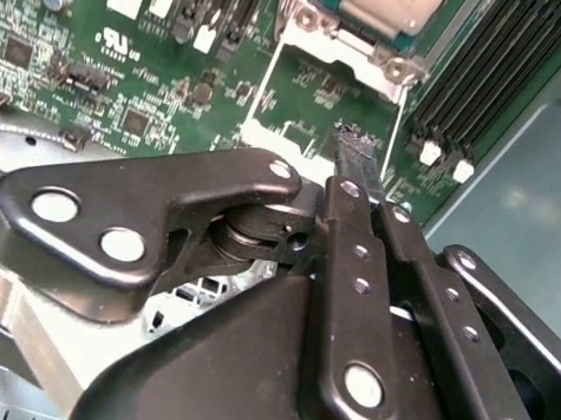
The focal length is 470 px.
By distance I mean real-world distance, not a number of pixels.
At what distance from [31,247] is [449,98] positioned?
7.69 inches

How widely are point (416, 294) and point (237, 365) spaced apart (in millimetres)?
46

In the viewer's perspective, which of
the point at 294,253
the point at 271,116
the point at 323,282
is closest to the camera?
the point at 323,282

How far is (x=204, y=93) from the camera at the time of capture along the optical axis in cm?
22.2

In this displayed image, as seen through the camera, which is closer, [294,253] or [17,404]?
[294,253]

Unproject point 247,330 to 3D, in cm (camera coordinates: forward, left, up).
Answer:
(7.3, 0.5, -1.8)

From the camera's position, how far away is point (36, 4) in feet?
0.667

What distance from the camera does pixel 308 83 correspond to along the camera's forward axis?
0.218m

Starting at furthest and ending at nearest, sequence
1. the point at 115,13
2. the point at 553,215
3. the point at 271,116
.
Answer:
the point at 271,116 > the point at 115,13 > the point at 553,215

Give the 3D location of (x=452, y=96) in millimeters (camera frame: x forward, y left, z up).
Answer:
(213, -81, 54)

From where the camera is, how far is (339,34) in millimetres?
197

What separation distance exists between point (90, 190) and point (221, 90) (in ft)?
0.502

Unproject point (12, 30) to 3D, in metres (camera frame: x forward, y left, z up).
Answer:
(0.211, 0.119, 0.080)

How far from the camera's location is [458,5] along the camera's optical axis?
0.634 feet

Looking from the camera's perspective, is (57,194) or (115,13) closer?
(57,194)

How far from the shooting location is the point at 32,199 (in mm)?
72

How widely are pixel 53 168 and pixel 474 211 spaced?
0.202 m

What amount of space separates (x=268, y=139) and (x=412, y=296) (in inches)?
5.97

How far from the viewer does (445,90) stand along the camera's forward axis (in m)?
0.211

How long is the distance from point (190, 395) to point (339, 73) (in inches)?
7.16

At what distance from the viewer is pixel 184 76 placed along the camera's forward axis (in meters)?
0.219

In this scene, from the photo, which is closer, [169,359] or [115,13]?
[169,359]

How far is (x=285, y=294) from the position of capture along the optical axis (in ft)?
0.276
